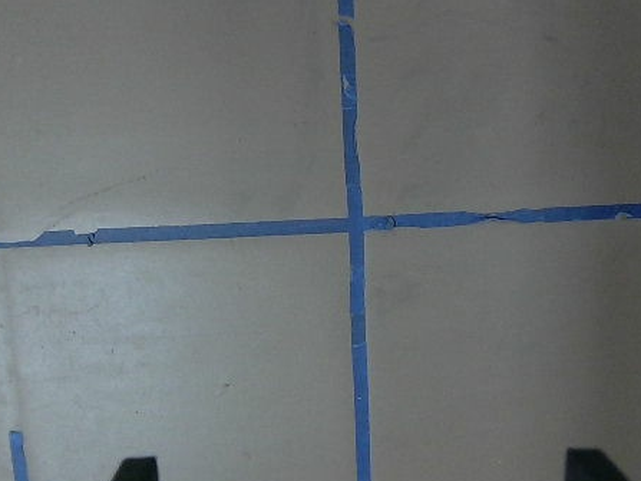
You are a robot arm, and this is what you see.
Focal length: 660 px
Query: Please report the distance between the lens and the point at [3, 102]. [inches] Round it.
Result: 17
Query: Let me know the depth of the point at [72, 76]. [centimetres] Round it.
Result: 43
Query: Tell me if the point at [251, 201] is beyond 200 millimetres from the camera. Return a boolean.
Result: true
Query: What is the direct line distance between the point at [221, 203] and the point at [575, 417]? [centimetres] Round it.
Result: 29
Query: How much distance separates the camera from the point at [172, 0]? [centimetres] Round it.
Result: 42
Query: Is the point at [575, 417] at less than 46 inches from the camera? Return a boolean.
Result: true
